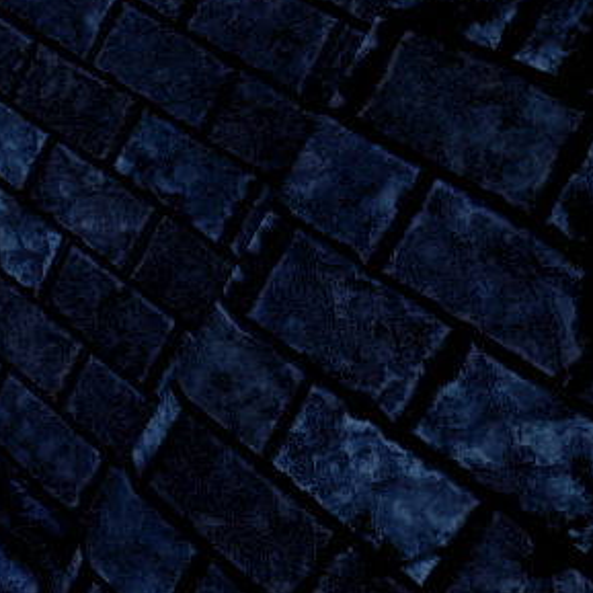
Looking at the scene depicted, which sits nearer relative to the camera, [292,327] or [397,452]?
[397,452]

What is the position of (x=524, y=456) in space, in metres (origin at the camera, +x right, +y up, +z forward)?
(0.33, -0.23, 0.94)

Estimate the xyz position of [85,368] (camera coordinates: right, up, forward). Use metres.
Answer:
(-0.50, -0.17, 1.62)

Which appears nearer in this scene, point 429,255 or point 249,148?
point 429,255

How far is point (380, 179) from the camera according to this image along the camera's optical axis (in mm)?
1023

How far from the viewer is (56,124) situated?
1.66 metres

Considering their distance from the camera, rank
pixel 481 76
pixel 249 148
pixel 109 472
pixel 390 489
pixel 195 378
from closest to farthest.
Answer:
pixel 481 76
pixel 390 489
pixel 195 378
pixel 249 148
pixel 109 472

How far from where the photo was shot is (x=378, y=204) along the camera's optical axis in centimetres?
103

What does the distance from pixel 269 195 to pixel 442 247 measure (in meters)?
0.54

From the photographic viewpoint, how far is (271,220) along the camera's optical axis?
1.13m

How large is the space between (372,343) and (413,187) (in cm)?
25

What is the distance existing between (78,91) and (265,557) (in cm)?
117

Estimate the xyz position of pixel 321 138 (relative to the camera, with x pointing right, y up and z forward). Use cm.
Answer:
(4, 27, 108)

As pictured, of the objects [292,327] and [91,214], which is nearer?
[292,327]

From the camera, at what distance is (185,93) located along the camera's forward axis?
1507 millimetres

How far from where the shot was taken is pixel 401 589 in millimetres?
1018

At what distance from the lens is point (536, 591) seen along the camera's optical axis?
938 mm

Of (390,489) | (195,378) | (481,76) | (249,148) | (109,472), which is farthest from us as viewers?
(109,472)

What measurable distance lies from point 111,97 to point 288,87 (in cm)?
47

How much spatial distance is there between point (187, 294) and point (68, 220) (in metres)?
0.39

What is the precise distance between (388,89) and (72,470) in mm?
1184

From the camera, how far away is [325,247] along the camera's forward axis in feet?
3.49

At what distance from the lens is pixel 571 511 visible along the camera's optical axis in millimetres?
917
